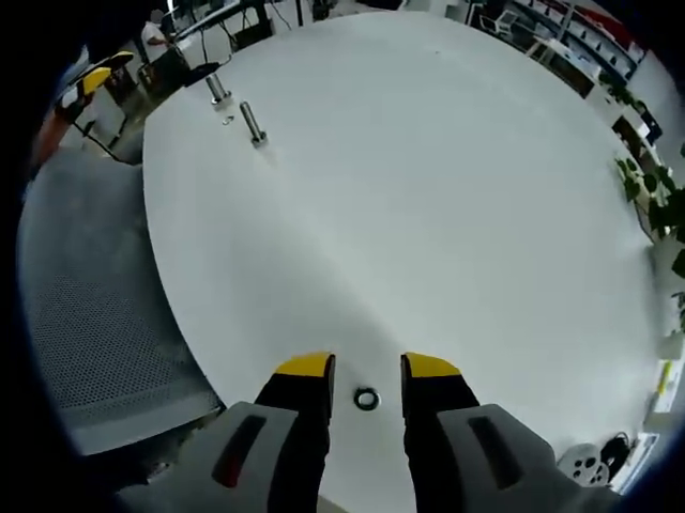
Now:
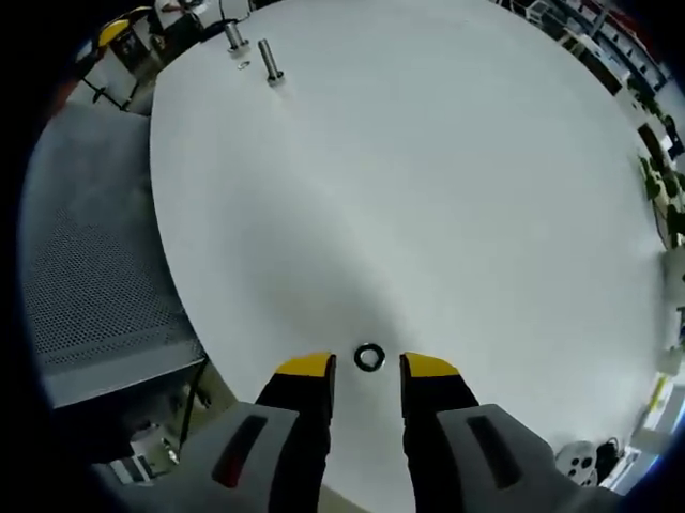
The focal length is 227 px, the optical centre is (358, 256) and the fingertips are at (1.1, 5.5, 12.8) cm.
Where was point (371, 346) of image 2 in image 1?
[368, 390]
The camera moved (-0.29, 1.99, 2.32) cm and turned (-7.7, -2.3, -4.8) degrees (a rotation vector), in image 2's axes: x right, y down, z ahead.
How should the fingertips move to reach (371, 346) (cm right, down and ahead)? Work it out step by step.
In image 1: (368, 390)
Lens distortion: too large to triangulate
Depth by eye ≈ 13.5 cm
Right of the camera ≈ 0.8 cm
Down from the camera ≈ 5.7 cm
Offset = (right, down, depth) − fingertips = (0.8, 5.7, 13.5) − (1.1, 5.5, 12.8) = (-0.3, 0.2, 0.7) cm
Between the fingers? maybe
